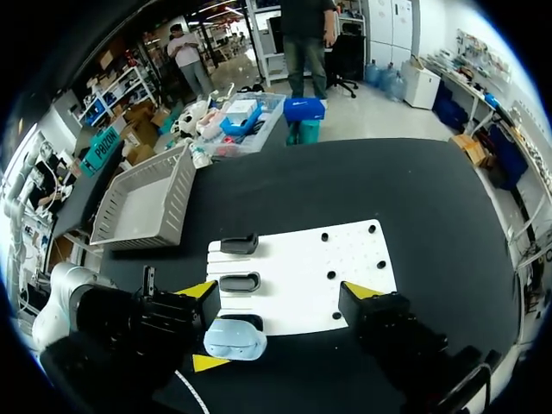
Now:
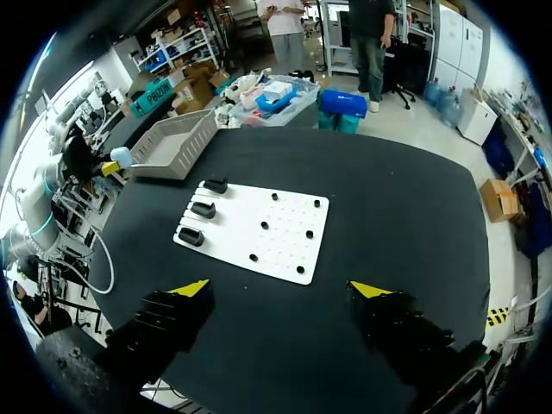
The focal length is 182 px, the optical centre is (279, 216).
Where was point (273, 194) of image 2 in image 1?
[323, 235]
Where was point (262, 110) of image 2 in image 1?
[231, 136]
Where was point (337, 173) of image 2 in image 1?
[368, 188]
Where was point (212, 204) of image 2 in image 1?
[252, 274]
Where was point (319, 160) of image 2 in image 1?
[343, 179]
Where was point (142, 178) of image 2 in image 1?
[119, 253]
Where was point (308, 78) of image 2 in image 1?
[260, 92]
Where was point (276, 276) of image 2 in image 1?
hidden
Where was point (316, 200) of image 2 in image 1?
[371, 226]
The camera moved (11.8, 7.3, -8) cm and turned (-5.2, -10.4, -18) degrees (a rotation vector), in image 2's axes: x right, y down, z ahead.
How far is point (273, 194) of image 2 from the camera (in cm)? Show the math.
In image 1: (323, 235)
Lens distortion: small
With the camera's turn undone = (323, 235) rotated by (5.2, 10.4, 18) degrees = (353, 238)
Disparity in x = 353 - 273 = 80 px
Pixels from centre = 353 - 279 = 74 px
Depth = (focal length * move right - pixels from centre * move ahead) / disparity = (182 * 11.8 - 74 * (-8)) / 80 = (2147.6 - (-592)) / 80 = 2739.6 / 80 = 34.2 cm
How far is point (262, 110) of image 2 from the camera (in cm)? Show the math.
In image 1: (231, 136)
Lens distortion: too large to triangulate
Estimated depth ≈ 72.1 cm
